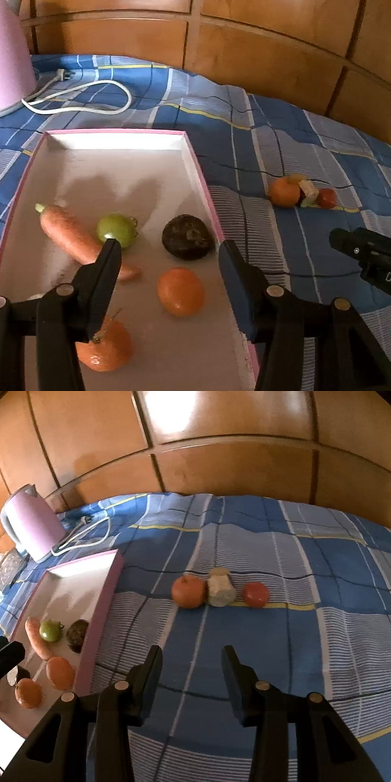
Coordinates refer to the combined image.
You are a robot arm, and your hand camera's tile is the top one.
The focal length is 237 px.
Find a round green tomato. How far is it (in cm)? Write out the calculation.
Location: (116, 229)
Opposite edges: (97, 224), (136, 235)
Span in the image = sqrt((136 - 97)^2 + (235 - 224)^2) = 41 px
Real span: about 3.5 cm
Depth = focal length * real span / span in the image = 237 * 3.5 / 41 = 20.2 cm
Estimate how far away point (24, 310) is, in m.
0.064
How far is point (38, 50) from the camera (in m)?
0.458
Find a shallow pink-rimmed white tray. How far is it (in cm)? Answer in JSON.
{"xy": [198, 171], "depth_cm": 25.4}
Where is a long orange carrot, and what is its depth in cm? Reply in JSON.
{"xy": [72, 235], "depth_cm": 17.8}
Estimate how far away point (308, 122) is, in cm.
44.7
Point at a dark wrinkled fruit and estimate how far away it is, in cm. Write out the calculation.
Location: (187, 238)
Opposite edges: (172, 218), (200, 258)
Span in the image = sqrt((200 - 172)^2 + (258 - 218)^2) = 49 px
Real span: about 4.2 cm
Depth = focal length * real span / span in the image = 237 * 4.2 / 49 = 20.3 cm
